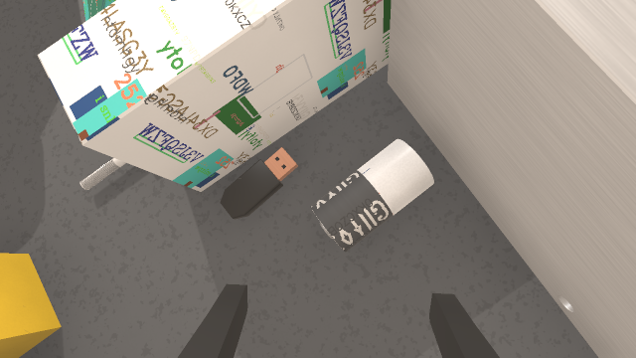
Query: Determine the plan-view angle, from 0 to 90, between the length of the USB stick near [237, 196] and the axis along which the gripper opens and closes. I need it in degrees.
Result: 43
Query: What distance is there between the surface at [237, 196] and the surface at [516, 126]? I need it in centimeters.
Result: 12.7
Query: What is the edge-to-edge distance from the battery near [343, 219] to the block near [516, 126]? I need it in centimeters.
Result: 1.4
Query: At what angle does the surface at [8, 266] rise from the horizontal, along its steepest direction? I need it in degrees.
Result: 90
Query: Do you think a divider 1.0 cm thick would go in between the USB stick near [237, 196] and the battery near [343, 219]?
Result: Yep
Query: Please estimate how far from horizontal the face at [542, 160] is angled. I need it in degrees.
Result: 90
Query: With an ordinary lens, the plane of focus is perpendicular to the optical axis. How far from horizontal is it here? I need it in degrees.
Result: 15
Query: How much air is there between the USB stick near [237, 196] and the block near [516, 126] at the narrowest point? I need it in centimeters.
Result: 6.1
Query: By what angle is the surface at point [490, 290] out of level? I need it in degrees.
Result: 0
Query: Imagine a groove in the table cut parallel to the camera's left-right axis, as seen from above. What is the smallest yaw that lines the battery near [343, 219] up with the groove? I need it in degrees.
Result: 37
